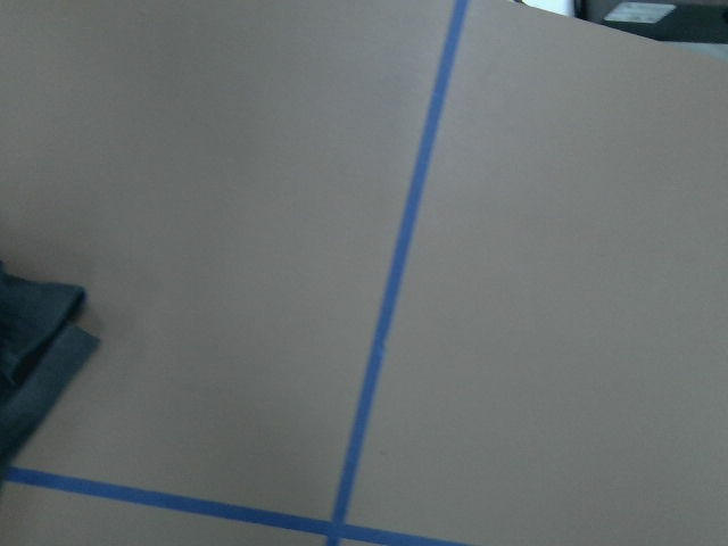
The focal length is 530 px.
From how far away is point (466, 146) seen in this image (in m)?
0.38

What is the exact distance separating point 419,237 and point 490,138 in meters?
0.09

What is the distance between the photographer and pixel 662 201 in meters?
0.39

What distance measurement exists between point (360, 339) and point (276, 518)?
0.13 m

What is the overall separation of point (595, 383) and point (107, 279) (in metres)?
0.35

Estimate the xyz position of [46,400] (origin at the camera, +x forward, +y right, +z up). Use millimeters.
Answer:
(333, -202, -82)

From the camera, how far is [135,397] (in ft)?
1.14

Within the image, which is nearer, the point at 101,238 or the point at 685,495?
the point at 101,238

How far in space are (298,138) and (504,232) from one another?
6.37 inches

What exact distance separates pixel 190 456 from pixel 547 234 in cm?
29.4

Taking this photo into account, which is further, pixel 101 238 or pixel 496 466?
pixel 496 466

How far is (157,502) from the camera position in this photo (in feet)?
1.14

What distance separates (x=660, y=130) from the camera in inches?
15.61

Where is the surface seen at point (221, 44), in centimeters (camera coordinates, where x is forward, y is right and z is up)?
(36.4, -10.0, 15.7)

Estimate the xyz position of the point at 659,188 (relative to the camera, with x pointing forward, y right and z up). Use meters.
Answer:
(0.395, 0.221, 0.062)

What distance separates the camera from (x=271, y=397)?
1.176 ft

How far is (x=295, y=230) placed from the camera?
365 mm

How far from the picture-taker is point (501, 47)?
0.39m

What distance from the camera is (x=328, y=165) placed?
1.212 feet

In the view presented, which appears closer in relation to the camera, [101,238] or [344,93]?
[101,238]

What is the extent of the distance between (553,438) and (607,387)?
5.5 centimetres
